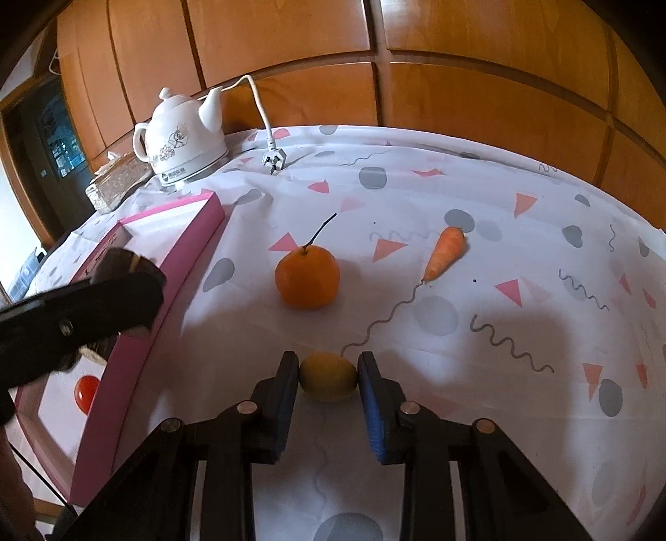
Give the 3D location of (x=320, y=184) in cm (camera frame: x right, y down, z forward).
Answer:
(-0.7, -11.9, 27.2)

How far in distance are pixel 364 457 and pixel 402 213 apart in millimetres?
203

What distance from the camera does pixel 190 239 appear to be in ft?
0.65

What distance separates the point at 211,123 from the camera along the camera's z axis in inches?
13.30

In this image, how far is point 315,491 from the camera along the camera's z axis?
92 mm

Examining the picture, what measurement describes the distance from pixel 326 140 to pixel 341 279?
0.29 meters

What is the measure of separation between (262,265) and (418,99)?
0.34 m

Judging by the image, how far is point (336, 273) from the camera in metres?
0.16

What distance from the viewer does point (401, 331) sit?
14.9 cm

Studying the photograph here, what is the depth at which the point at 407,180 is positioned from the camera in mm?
238

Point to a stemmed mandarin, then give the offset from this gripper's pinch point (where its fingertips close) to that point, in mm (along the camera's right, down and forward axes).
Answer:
(306, 276), offset (-13, -44, 19)

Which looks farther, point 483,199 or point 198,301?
point 483,199

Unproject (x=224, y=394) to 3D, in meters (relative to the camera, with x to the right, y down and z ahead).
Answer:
(-0.057, 0.058, 0.126)

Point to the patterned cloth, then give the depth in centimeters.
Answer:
[520, 257], 17.6 centimeters

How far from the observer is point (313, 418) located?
118mm

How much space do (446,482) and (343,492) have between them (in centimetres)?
6.8

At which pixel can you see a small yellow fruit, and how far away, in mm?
(328, 376), 109 mm

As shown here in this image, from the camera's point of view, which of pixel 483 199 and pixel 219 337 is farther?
pixel 483 199

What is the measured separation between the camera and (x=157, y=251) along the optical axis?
0.770 ft

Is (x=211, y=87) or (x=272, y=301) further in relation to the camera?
(x=211, y=87)

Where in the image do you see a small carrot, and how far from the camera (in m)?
[446,254], 0.174 m
